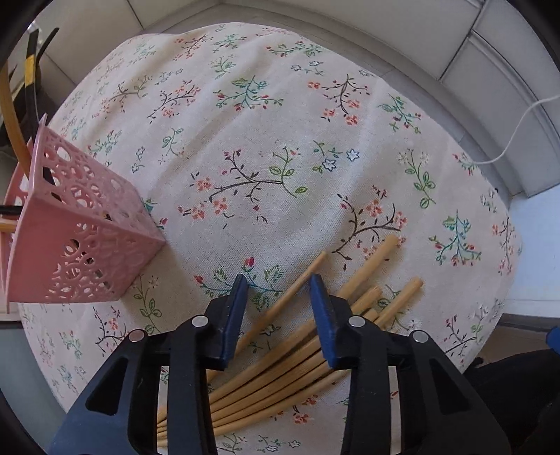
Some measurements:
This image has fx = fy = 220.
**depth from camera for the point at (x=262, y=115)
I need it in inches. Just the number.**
5.7

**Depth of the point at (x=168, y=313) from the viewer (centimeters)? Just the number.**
12.4

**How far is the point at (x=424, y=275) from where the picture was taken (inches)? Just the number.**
4.7

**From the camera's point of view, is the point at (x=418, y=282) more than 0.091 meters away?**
Yes

